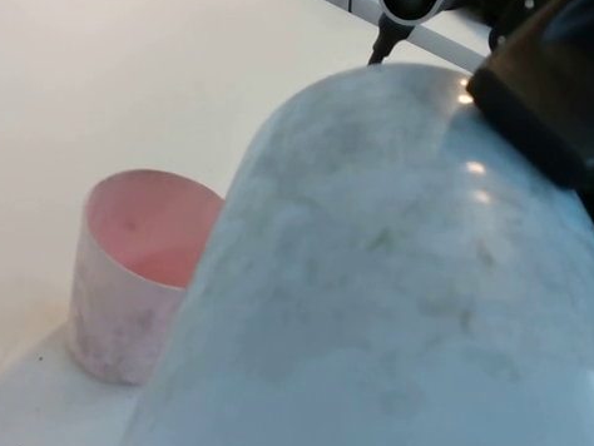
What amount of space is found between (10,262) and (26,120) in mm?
131

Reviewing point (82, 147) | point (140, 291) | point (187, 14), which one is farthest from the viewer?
point (187, 14)

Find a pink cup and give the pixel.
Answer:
(137,269)

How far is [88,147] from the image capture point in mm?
496

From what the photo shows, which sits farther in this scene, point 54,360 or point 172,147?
point 172,147

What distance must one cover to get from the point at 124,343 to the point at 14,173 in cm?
17.6

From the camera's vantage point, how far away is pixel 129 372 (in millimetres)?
340

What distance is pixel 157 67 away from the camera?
60.5 cm

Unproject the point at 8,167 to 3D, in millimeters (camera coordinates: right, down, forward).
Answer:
(-170, -33, 450)

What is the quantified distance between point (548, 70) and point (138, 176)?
0.823ft

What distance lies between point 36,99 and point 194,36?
19.7 cm

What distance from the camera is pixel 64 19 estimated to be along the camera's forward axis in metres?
0.598

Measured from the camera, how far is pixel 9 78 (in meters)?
0.516

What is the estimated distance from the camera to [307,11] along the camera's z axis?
82.7cm

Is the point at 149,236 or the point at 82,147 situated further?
the point at 82,147

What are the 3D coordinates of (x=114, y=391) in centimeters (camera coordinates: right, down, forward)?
(-8.5, 7.9, 35.3)

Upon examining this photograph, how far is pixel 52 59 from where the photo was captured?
1.810 feet

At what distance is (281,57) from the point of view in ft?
2.344
